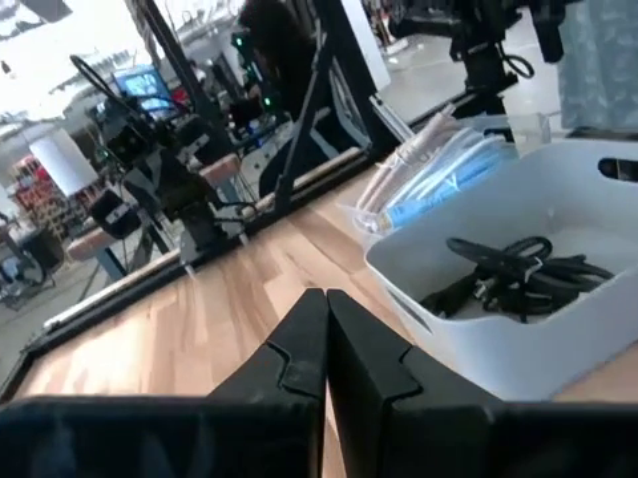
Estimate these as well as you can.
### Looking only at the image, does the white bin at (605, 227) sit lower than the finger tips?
No.

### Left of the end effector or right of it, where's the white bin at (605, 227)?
Right, that's it.

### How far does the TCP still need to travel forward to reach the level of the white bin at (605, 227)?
23.1 cm in the pointing direction.

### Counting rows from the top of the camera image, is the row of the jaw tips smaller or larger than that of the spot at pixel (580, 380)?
The row number is smaller for the jaw tips.

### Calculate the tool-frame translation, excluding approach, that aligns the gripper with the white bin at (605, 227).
It's 24.4 cm right and 5.0 cm down.

